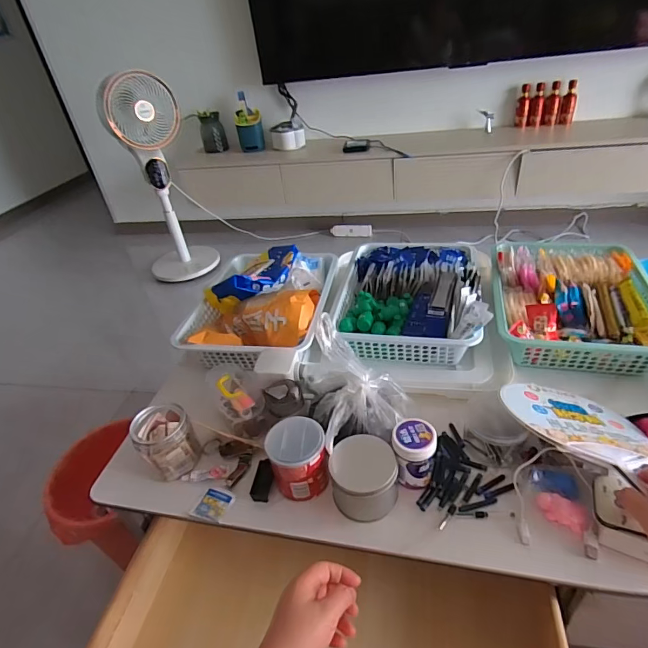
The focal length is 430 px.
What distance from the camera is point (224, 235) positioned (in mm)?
2016

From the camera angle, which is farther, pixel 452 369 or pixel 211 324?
pixel 211 324

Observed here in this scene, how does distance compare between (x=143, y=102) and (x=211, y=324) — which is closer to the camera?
(x=211, y=324)

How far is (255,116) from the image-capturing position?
6.158ft

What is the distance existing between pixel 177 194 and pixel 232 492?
1.559 metres

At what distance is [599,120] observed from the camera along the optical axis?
176.2 cm

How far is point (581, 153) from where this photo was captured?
5.656 feet

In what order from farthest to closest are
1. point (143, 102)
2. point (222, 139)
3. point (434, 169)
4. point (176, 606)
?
point (222, 139)
point (434, 169)
point (143, 102)
point (176, 606)

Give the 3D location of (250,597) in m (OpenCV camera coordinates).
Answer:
(-0.110, 0.408, 0.641)

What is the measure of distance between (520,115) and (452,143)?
0.937 ft

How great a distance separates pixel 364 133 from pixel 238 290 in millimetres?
1427

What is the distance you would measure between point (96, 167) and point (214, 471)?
208.6cm

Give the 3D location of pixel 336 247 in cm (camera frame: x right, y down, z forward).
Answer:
(5.6, -33.8, 188.2)

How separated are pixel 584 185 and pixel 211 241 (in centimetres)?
165.2

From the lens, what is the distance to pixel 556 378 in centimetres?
69.3

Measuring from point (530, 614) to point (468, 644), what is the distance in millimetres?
91

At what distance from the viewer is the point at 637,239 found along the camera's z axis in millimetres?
1982

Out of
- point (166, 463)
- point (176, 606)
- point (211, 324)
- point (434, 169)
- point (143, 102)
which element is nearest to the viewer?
point (166, 463)

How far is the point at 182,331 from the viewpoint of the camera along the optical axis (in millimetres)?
777

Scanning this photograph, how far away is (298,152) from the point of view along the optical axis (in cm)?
186.6

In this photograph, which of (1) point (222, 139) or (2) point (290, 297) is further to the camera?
(1) point (222, 139)

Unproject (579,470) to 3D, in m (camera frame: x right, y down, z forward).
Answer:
(0.323, 0.185, 0.538)

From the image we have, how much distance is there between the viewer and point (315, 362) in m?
0.774
